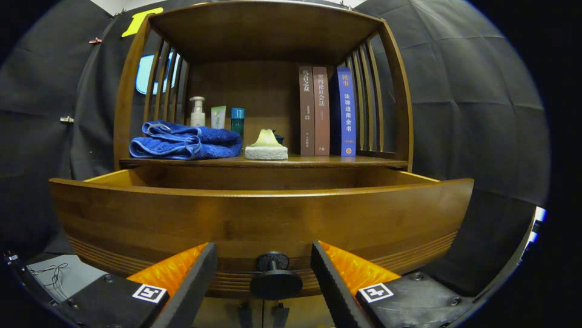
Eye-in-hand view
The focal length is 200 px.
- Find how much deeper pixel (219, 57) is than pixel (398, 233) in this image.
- Approximately 14.6 inches.
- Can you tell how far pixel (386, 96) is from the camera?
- Maybe 35.6 inches.
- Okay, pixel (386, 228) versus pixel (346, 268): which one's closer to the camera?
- Pixel (346, 268), I think.
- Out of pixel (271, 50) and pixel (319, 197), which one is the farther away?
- Pixel (271, 50), by depth.
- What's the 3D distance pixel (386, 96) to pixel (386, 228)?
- Around 38.4 inches.
